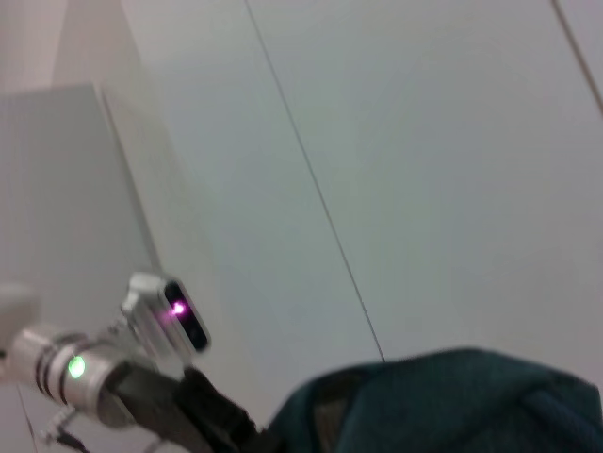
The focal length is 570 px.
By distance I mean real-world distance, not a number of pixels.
| measured distance point (381, 16) to point (46, 201) | 44 in |
| distance point (300, 171) to point (455, 196) | 10 in |
| Distance (point (461, 249), point (11, 114)) | 51 in |
| point (300, 171) depth from viewpoint | 29 in |
| depth reading for point (381, 16) | 22 in |
| point (479, 158) depth (from camera) | 20 in |
